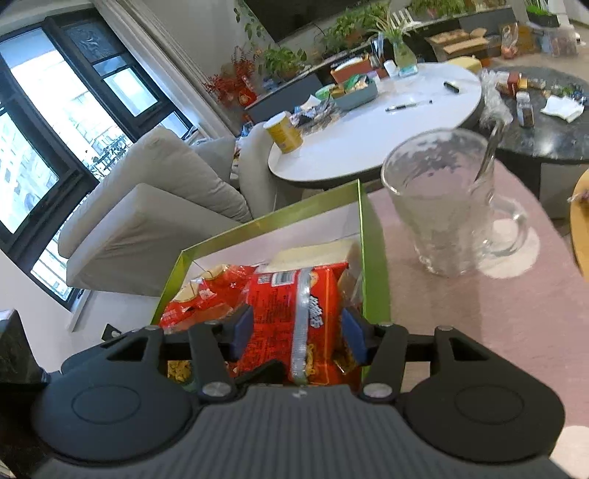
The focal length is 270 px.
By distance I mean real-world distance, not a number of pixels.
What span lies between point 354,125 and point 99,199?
0.742 meters

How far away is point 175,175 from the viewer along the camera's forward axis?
1.824 ft

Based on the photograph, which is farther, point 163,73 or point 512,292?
point 163,73

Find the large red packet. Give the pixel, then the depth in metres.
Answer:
(294, 313), 0.199 metres

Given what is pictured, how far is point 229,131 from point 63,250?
1898 millimetres

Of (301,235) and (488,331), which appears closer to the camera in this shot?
(488,331)

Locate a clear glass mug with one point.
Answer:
[441, 206]

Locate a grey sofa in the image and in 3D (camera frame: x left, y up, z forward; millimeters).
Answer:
[154, 206], at (286, 77, 490)

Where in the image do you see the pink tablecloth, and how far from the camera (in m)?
(478,313), 0.182 m

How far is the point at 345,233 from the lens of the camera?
316mm

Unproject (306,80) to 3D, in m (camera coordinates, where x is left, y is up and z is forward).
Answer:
(-0.069, 1.363, 1.977)

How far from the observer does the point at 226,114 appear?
2240 millimetres

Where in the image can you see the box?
(374, 258)

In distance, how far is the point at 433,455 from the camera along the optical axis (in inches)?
1.33

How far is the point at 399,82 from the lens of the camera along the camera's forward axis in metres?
0.829

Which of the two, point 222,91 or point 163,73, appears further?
point 222,91

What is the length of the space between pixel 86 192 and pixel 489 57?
2.907m

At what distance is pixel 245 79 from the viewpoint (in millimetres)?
2047

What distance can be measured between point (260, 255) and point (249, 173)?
0.528 metres

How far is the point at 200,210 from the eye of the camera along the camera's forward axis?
2.008ft

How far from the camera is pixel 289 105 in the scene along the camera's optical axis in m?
2.129

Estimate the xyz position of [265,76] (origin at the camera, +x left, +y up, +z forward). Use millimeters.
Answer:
(288, 1475, 2060)
